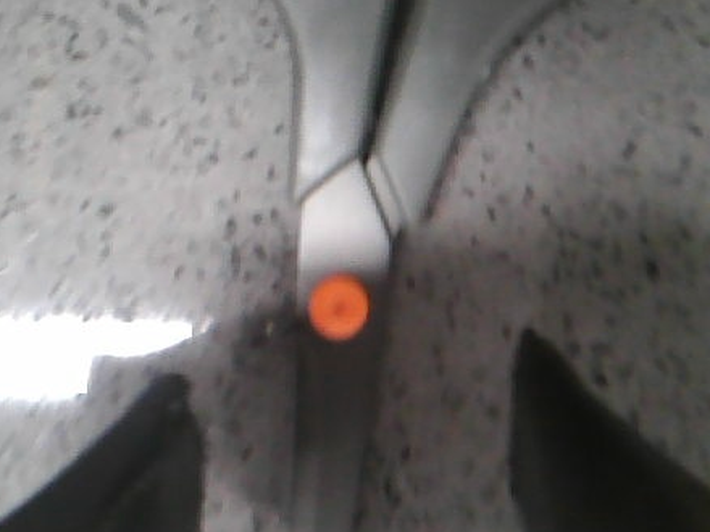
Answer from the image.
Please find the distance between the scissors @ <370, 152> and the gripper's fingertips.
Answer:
0.045m
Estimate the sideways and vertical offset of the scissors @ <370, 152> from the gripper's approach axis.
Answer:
right 0.001m, then up 0.033m
